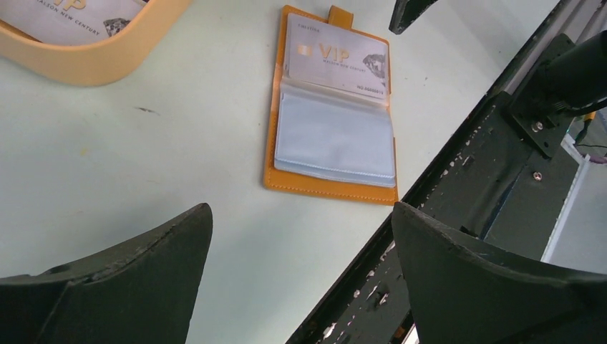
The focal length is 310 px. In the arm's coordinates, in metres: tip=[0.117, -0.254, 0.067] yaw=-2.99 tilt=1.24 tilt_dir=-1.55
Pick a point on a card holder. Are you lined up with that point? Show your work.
Card holder: at (289, 177)
Spot straight below the gripper: (270, 229)
Error right in the picture ≈ 0.010 m
Error up in the picture ≈ 0.035 m
Picture right, in the arm's axes = (cos(yaw), sin(yaw)) = (cos(-2.99), sin(-2.99)) = (-0.989, -0.151)
Picture up, in the arm's axes = (-sin(yaw), cos(yaw)) = (0.151, -0.989)
Move = error right × picture right + error up × picture up = 0.010 × (-0.989, -0.151) + 0.035 × (0.151, -0.989) = (-0.005, -0.036) m
Goal = tip + move = (0.117, -0.254) + (-0.005, -0.036) = (0.112, -0.290) m
Length of the move = √((-0.005)² + (-0.036)²) = 0.036 m
Lined up (within 0.02 m)? 0.036 ≥ 0.02, so no
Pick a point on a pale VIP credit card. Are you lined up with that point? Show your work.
Pale VIP credit card: at (336, 59)
Spot straight below the gripper: (270, 229)
Error right in the picture ≈ 0.045 m
Error up in the picture ≈ 0.137 m
Picture right, in the arm's axes = (cos(yaw), sin(yaw)) = (cos(-2.99), sin(-2.99)) = (-0.989, -0.151)
Picture up, in the arm's axes = (-sin(yaw), cos(yaw)) = (0.151, -0.989)
Move = error right × picture right + error up × picture up = 0.045 × (-0.989, -0.151) + 0.137 × (0.151, -0.989) = (-0.024, -0.142) m
Goal = tip + move = (0.117, -0.254) + (-0.024, -0.142) = (0.093, -0.396) m
Length of the move = √((-0.024)² + (-0.142)²) = 0.144 m
Lined up (within 0.02 m)? 0.144 ≥ 0.02, so no
